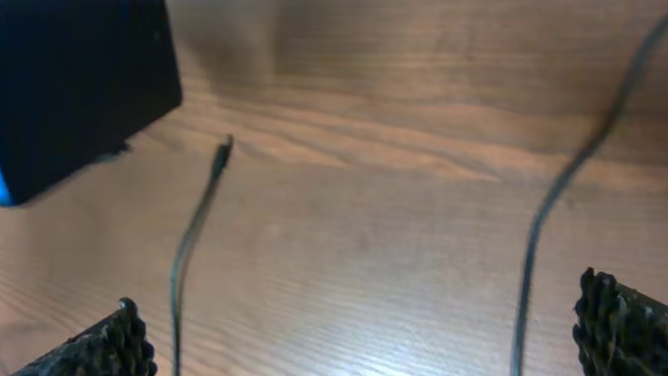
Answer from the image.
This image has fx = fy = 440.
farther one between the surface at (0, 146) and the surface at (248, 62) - The surface at (248, 62)
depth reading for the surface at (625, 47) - 255 millimeters
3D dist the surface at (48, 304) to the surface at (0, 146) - 319 millimeters
